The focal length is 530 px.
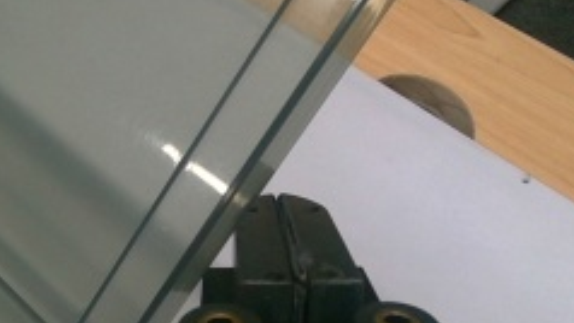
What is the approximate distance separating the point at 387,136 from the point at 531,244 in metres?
0.060

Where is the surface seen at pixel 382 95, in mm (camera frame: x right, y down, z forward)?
(36, -25, 209)

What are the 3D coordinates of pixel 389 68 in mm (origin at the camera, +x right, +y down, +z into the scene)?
(45, -41, 248)

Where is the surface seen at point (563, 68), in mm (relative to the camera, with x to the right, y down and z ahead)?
(128, -43, 265)

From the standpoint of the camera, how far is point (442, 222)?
0.593ft

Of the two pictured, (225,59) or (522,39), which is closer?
(225,59)

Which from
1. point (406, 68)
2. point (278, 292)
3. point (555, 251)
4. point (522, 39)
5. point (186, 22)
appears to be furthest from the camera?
point (522, 39)

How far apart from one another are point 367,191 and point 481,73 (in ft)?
0.349

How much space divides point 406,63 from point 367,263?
117mm

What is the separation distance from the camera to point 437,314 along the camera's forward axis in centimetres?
16.1

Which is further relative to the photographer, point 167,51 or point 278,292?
point 167,51

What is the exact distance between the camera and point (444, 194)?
18.7 centimetres

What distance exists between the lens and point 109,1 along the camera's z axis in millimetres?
212

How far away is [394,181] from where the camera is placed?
187 millimetres

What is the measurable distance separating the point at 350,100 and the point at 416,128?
0.086ft

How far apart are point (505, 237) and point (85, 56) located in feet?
0.532

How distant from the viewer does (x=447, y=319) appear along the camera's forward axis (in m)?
0.161

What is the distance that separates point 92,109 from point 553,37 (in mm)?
1370

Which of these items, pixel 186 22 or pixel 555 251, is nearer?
pixel 555 251

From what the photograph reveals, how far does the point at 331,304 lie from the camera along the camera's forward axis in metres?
0.079

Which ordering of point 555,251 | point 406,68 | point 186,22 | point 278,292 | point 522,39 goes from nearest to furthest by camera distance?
point 278,292
point 555,251
point 186,22
point 406,68
point 522,39

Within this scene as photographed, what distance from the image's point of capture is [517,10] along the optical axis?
1.368 metres

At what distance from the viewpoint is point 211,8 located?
0.218m
